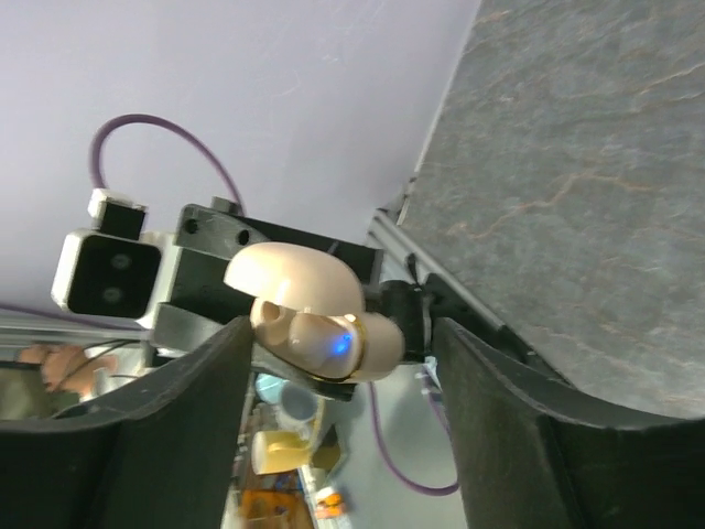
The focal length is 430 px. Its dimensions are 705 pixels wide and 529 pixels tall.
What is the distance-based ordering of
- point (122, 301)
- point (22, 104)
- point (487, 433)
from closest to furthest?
1. point (487, 433)
2. point (122, 301)
3. point (22, 104)

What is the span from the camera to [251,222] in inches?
8.51

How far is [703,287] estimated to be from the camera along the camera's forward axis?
31.7cm

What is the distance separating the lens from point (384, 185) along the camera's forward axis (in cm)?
76.3

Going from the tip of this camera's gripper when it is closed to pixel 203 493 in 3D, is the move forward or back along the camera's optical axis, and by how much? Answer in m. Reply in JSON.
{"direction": "back", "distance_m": 0.054}

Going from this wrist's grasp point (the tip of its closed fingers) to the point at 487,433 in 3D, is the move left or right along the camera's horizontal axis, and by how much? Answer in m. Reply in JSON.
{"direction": "right", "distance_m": 0.032}

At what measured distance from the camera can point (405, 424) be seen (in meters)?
0.618

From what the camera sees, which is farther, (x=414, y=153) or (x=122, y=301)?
(x=414, y=153)

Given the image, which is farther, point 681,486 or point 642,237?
point 642,237

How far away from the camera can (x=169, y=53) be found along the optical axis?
1.841 ft

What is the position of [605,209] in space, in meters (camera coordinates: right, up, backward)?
(0.234, 0.051, -0.393)

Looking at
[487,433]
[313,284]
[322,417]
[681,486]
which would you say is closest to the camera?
[681,486]

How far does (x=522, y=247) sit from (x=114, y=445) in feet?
1.551

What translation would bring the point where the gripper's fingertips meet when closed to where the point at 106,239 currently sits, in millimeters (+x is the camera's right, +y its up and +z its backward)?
(-122, 34, -68)

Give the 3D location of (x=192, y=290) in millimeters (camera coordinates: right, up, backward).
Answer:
(-80, -13, -218)

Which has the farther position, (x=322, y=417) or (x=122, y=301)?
(x=322, y=417)

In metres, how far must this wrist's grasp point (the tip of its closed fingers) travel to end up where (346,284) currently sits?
0.014

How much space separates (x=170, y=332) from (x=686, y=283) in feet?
1.199

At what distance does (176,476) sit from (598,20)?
20.68 inches

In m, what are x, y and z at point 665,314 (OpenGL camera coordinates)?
(0.250, -0.039, -0.337)

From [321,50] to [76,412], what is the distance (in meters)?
0.646

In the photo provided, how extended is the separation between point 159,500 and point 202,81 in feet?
2.032

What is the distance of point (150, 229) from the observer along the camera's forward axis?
0.664 meters

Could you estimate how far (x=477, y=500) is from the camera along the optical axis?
101 mm

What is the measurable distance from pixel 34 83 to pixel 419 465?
0.694 m

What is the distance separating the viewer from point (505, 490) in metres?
0.084

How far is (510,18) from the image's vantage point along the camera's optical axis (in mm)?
536
